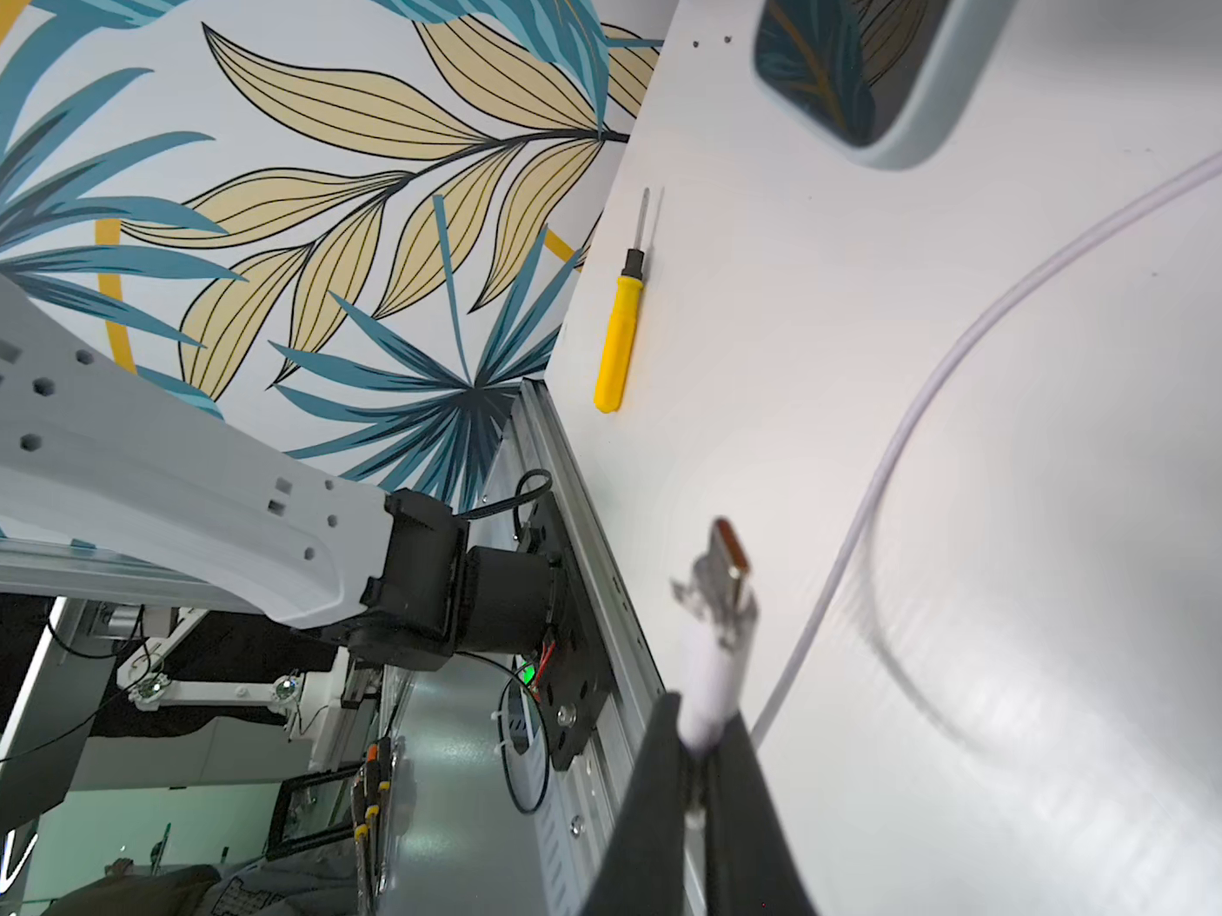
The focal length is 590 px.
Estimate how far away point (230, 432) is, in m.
0.238
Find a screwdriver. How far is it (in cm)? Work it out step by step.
Pixel: (622, 321)
Edge pixels: (605, 412), (648, 190)
Size in the image = √((648 − 605)² + (412 − 190)²) = 226 px
True size ≈ 16.0 cm
Depth = focal length × true size ÷ size in the image = 590 × 16.0 ÷ 226 = 41.8 cm
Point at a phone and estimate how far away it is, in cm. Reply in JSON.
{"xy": [906, 43], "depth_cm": 8.9}
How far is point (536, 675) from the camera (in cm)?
38.0
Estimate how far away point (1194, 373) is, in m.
0.137
